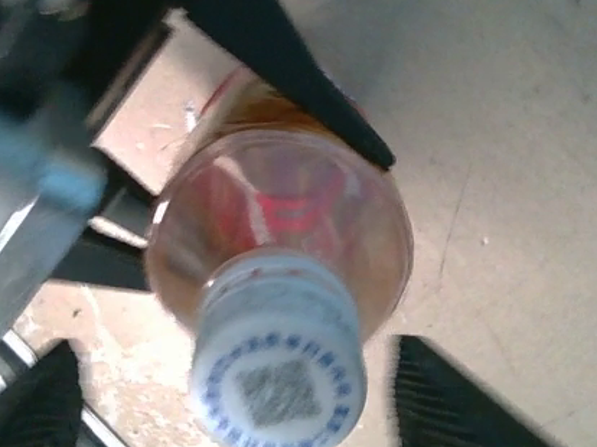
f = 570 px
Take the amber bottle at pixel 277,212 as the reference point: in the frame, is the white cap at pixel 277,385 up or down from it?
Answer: down
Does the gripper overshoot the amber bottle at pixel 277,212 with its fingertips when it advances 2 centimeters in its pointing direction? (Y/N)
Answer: N
